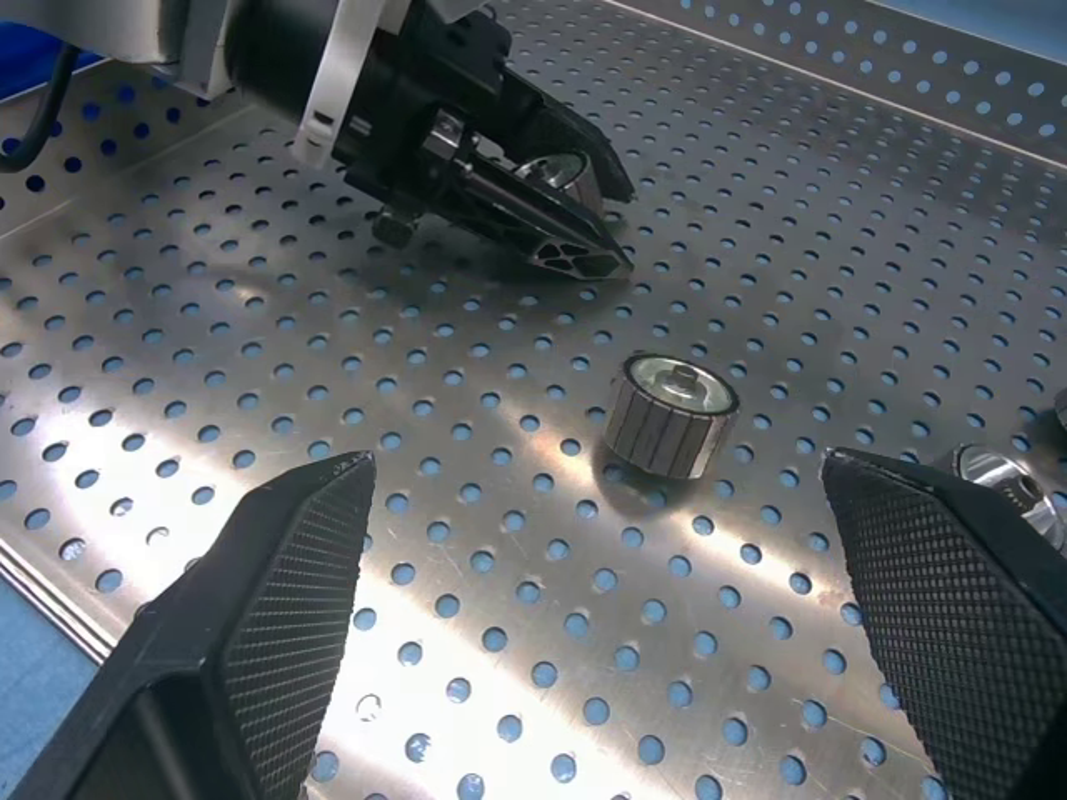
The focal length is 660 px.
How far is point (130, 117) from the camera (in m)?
0.27
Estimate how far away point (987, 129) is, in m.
0.35
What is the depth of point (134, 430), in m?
0.21
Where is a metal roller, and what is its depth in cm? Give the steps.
Position in the image: (672, 409)
Edge pixels: (613, 399), (724, 436)
Size in the image = √((724 − 613)² + (436 − 399)²) = 117 px
Real size ≈ 3.5 cm
Distance from the camera = focal length × real size ÷ size in the image = 660 × 3.5 ÷ 117 = 19.7 cm
